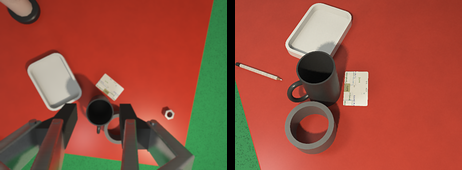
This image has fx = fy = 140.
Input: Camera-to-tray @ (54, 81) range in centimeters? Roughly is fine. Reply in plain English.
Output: The distance from the camera to the tray @ (54, 81) is 46 centimeters.
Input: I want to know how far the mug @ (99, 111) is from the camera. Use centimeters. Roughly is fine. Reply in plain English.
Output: The camera depth at the mug @ (99, 111) is 47 centimeters.
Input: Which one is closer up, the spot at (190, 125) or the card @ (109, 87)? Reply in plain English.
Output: Between the card @ (109, 87) and the spot at (190, 125), the nearer to the camera turns out to be the card @ (109, 87).
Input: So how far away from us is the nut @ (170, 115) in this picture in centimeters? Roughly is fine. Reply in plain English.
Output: From the viewpoint of this photo, the nut @ (170, 115) is 50 centimeters away.
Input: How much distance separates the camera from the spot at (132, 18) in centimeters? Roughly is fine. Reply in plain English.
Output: The spot at (132, 18) sits 48 centimeters from the camera.
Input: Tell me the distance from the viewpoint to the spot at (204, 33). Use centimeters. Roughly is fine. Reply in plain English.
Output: Along the camera's viewing axis, the spot at (204, 33) is 51 centimeters out.
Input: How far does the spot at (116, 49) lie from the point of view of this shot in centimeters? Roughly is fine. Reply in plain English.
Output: From the lens, the spot at (116, 49) is about 48 centimeters away.
